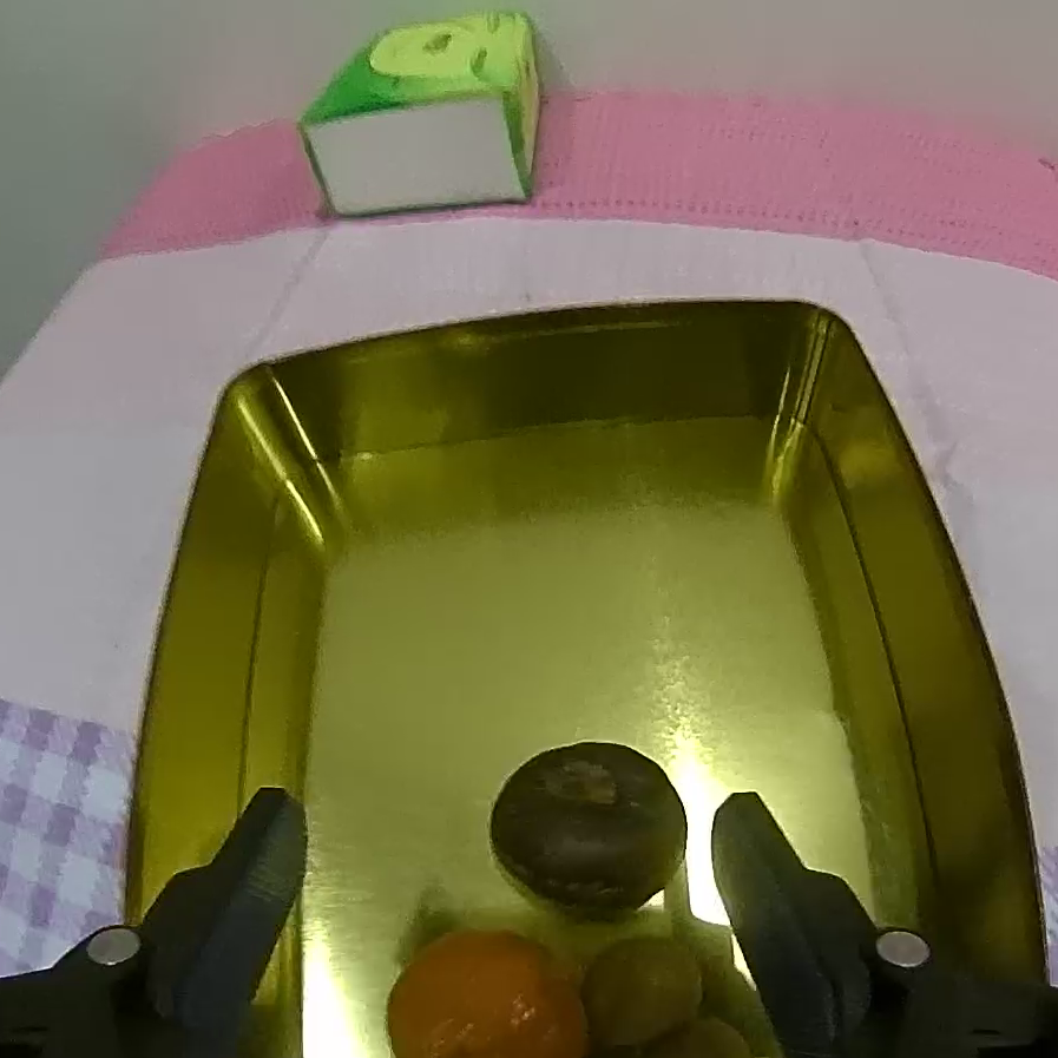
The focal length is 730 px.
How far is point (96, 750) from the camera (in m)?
0.190
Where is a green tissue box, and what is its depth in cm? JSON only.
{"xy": [432, 112], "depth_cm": 25.3}
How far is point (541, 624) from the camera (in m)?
0.191
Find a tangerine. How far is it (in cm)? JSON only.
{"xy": [485, 1017], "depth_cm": 12.0}
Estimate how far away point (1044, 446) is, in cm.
19.8
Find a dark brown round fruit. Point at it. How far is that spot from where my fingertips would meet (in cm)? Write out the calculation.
Where the fingertips would meet: at (502, 800), depth ≈ 13.1 cm
Dark brown round fruit: at (590, 820), depth ≈ 14.0 cm
Ahead = object depth - fingertip depth = 14.0 - 13.1 = 0.9 cm
Right of the fingertips ≈ 1.8 cm
Down from the fingertips ≈ 0.7 cm
Distance = √(ahead² + right² + down²) = √(0.9² + 1.8² + 0.7²) = 2.1 cm
